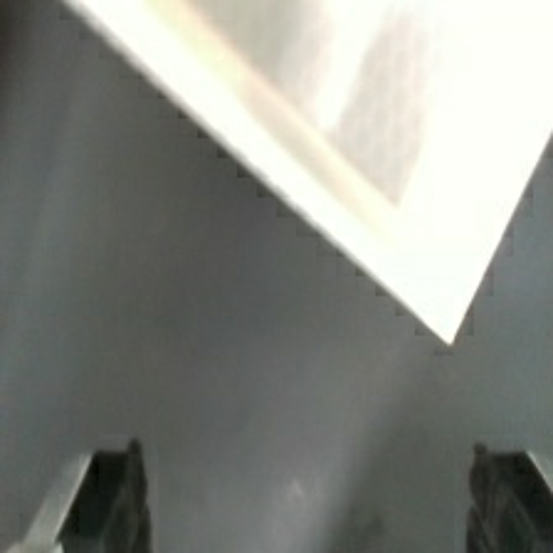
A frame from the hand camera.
the surface at 349,359 observed depth (cm): 15.7
the surface at 164,285 ↔ the surface at 420,346 distance (cm): 10.1
viewer distance to the surface at 164,285 (cm): 14.5
the surface at 25,156 depth value (cm): 13.2
the surface at 87,262 camera depth (cm): 14.2
camera range to the surface at 292,267 (cm): 14.6
the surface at 420,346 observed depth (cm): 15.7
